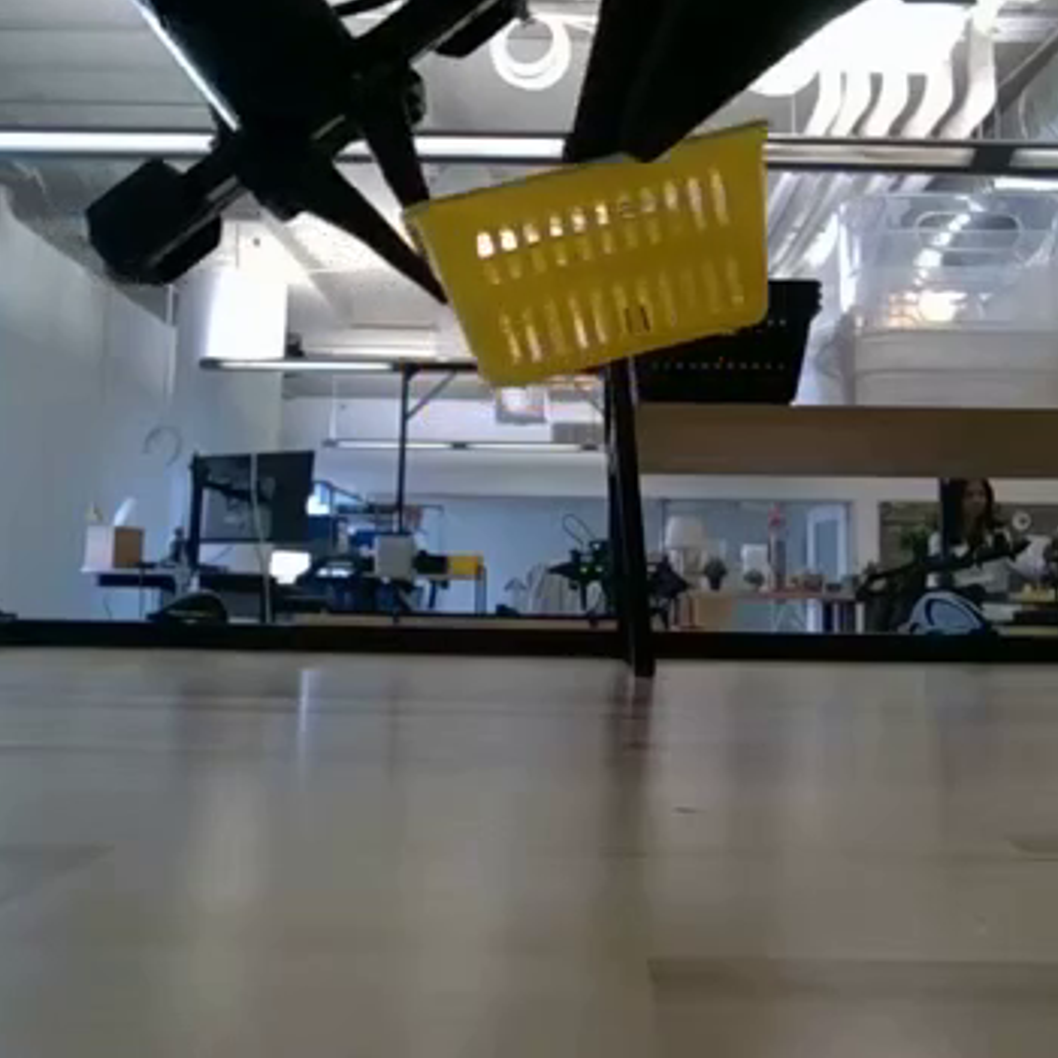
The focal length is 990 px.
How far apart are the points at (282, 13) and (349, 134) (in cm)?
10.3
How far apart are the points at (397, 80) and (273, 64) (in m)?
0.045
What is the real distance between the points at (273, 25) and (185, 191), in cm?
6.6
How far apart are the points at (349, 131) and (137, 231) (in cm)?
13.4
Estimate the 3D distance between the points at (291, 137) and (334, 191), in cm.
2.5
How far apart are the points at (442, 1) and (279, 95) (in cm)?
7.7
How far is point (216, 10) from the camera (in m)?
0.344
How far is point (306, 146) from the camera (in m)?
0.363
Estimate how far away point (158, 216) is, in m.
0.350
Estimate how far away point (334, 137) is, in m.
0.445
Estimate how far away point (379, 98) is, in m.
0.367
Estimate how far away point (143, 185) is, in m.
0.348
